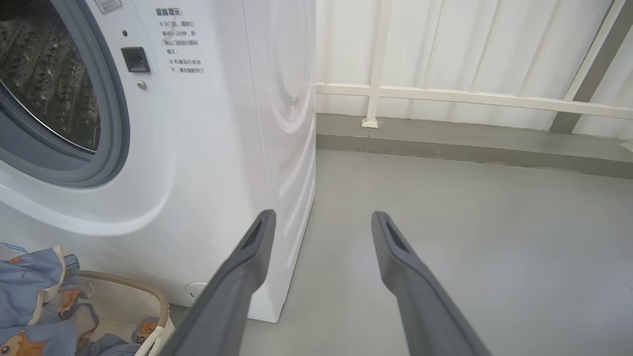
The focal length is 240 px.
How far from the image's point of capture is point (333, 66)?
907 millimetres

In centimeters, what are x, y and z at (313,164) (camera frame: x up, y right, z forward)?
(4.0, -0.7, 65.0)

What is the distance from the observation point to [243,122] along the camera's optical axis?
229mm

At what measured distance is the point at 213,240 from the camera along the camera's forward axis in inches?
12.45

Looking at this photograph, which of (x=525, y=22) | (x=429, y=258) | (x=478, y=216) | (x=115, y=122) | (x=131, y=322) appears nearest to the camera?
(x=115, y=122)

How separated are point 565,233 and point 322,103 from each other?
901mm

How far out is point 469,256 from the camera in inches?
22.40

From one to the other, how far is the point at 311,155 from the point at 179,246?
35.6cm

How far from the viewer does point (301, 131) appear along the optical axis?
18.41 inches

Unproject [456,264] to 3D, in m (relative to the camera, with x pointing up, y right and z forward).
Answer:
(-0.195, 0.326, 0.552)

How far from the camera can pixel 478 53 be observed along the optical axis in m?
0.825

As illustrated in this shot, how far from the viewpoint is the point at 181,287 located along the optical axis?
1.346ft

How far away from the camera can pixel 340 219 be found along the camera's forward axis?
2.203ft

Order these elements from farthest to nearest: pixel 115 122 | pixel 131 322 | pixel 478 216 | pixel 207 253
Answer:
pixel 478 216 > pixel 131 322 > pixel 207 253 > pixel 115 122

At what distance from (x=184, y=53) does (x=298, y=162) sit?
30.2 centimetres

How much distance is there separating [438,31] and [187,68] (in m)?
0.897

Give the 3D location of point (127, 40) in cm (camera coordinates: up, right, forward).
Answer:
(12.4, -16.7, 20.4)

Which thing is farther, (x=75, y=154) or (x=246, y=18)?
(x=75, y=154)

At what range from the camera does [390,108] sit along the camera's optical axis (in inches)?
40.55

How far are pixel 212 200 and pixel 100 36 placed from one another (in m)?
0.187

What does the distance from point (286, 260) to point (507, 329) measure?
0.434 m

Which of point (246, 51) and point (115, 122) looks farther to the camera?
point (115, 122)
